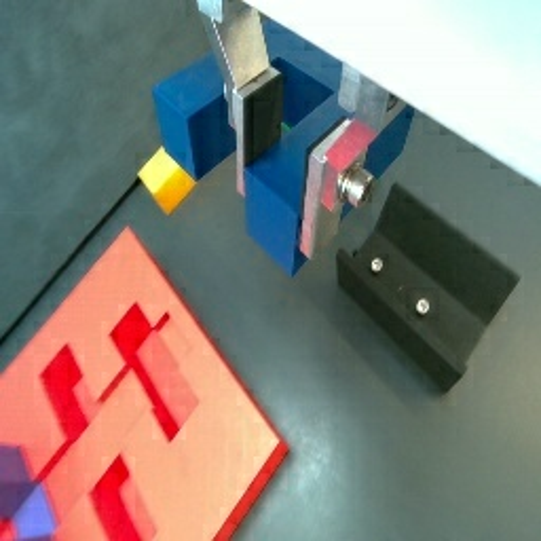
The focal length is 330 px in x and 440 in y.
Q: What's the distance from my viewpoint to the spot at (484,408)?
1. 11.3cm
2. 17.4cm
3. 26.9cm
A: 3.
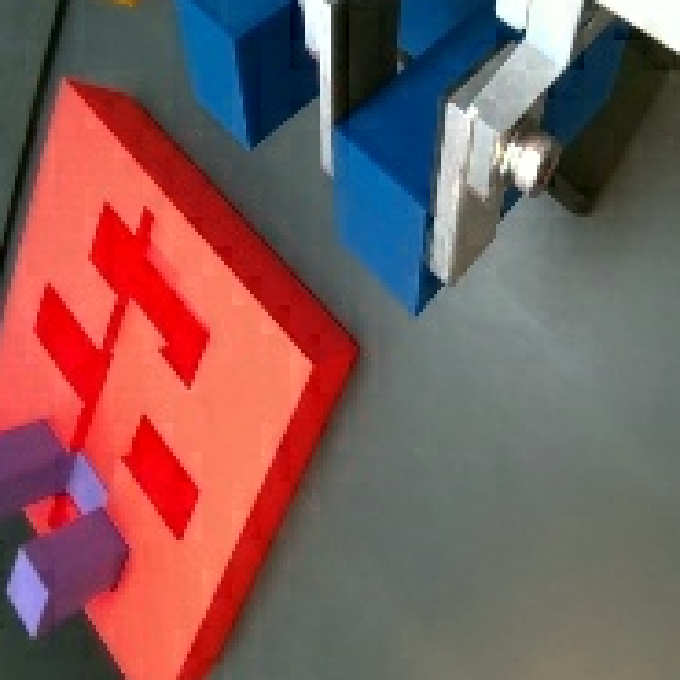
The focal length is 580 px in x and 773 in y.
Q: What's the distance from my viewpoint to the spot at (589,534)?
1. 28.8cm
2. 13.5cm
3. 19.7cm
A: 1.
